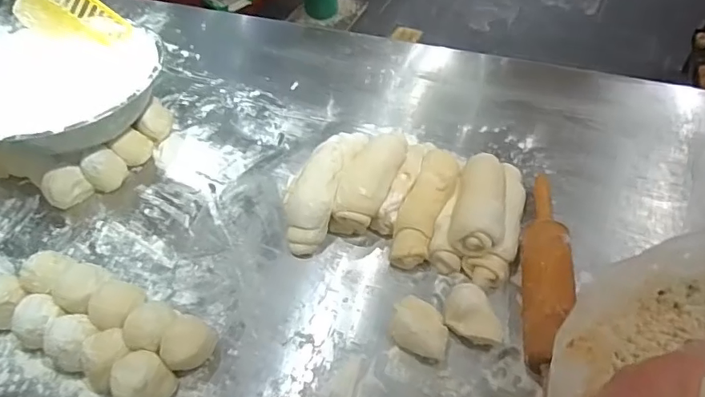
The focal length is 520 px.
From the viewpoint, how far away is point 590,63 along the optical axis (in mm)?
2037

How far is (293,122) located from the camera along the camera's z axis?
792 millimetres

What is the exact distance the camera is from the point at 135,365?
1.664 feet

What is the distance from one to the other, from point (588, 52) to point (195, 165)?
186.8 centimetres

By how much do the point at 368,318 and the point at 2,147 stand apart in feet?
1.807

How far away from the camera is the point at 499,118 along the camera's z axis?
0.774 meters

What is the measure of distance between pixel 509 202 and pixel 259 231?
31.2 cm

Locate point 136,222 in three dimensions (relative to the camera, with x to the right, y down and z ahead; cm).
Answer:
(-28.4, 3.2, 68.6)

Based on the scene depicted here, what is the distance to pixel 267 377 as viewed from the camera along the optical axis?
550 mm

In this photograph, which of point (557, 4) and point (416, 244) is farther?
point (557, 4)

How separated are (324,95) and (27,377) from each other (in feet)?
1.783

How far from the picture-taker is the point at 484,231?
1.898 feet

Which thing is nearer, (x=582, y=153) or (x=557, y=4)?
(x=582, y=153)

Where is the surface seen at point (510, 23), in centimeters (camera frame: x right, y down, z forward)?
(69.2, -76.5, 227.6)

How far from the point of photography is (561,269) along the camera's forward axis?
0.558m

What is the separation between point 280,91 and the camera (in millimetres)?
848

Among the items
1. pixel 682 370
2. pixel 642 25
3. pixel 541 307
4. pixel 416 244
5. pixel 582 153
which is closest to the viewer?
pixel 682 370

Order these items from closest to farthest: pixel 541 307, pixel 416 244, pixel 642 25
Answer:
1. pixel 541 307
2. pixel 416 244
3. pixel 642 25

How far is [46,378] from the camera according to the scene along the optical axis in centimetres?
55.9

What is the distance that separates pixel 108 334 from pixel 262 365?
16.1 centimetres

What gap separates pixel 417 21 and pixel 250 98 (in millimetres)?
1753

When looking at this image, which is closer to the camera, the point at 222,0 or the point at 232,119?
the point at 232,119

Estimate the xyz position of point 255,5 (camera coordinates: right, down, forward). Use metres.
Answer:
(-0.415, -0.832, 2.240)
